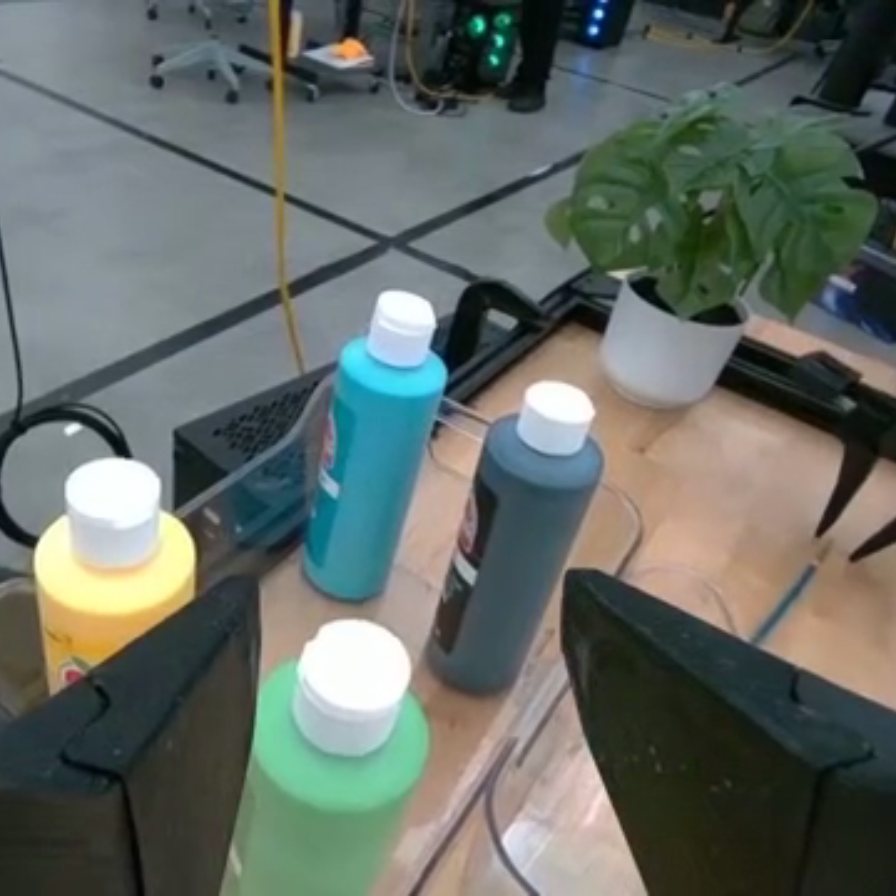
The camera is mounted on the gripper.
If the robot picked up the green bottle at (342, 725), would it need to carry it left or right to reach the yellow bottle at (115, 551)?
left
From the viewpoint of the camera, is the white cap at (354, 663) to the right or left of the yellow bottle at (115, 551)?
right
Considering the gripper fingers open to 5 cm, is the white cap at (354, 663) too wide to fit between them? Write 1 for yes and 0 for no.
0
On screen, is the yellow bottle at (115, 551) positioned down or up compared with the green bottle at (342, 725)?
up
